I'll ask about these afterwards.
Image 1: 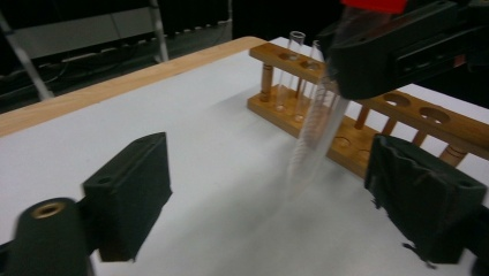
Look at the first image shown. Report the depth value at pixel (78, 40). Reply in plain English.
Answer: 143.6 centimeters from the camera.
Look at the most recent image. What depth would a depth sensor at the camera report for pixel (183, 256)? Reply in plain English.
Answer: Looks like 19.6 centimeters.
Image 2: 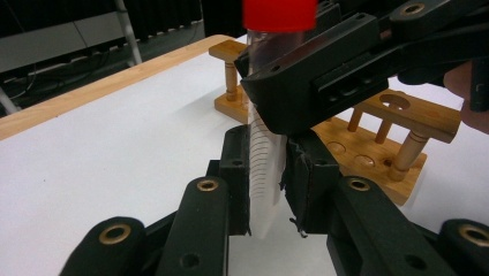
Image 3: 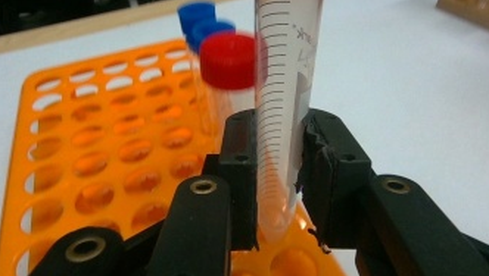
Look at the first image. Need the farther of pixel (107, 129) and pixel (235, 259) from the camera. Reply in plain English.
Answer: Looks like pixel (107, 129).
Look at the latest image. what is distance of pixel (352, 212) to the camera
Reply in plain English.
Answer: Maybe 7.8 centimeters.
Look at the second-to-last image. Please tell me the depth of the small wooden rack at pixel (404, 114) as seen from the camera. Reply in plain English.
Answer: Depth: 18.6 centimeters.
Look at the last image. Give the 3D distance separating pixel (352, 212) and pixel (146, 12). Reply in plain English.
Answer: About 44.5 centimeters, straight-line.
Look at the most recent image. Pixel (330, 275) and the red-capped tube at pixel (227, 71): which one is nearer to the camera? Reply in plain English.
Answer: That's the red-capped tube at pixel (227, 71).
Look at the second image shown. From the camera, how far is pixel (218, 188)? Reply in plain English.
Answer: I'd say 7.0 centimeters.
